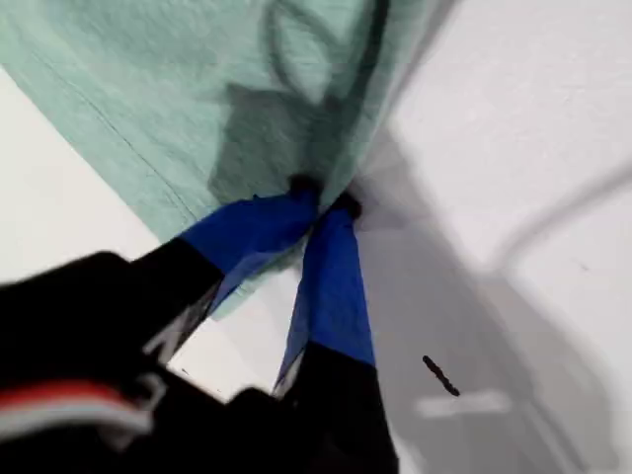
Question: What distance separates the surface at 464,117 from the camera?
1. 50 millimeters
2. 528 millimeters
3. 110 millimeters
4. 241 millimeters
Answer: 3

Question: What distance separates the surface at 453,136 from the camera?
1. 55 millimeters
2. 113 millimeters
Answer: 2

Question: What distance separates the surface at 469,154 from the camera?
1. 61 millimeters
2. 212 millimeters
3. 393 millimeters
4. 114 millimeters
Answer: 4

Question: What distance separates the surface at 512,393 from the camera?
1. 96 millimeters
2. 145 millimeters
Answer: 2

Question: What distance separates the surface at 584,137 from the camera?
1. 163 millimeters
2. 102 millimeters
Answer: 2

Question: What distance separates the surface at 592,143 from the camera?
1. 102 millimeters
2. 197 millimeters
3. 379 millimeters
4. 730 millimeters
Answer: 1

